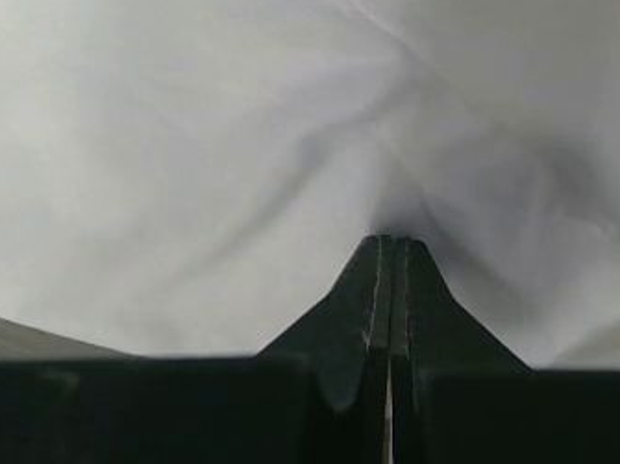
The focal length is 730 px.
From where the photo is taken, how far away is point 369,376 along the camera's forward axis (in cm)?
7.9

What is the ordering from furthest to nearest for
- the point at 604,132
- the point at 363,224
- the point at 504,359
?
the point at 363,224 → the point at 604,132 → the point at 504,359

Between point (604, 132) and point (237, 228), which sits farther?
point (237, 228)

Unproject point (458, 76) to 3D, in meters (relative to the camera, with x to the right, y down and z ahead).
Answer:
(0.029, -0.031, 0.140)

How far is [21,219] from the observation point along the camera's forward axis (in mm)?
184

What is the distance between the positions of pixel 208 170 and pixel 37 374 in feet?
0.43

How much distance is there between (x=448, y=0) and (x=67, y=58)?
0.09m

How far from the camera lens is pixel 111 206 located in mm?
175

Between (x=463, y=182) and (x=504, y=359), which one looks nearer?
(x=504, y=359)

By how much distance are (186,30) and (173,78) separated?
1.2cm

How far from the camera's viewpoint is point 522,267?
0.15 m

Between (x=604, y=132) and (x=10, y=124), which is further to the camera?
(x=10, y=124)

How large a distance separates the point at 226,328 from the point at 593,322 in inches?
3.32

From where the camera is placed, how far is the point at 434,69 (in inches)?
5.51

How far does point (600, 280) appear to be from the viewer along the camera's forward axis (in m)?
0.15

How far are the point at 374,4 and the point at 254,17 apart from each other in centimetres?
2.5

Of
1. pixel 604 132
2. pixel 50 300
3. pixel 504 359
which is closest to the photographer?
pixel 504 359

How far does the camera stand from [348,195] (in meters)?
0.16

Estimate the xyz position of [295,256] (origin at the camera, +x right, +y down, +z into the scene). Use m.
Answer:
(-0.003, 0.005, 0.167)

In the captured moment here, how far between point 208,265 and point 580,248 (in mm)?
84

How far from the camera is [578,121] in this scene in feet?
0.45

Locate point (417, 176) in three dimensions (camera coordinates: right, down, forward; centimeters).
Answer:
(2.3, -1.2, 15.1)

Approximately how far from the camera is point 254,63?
0.491 ft
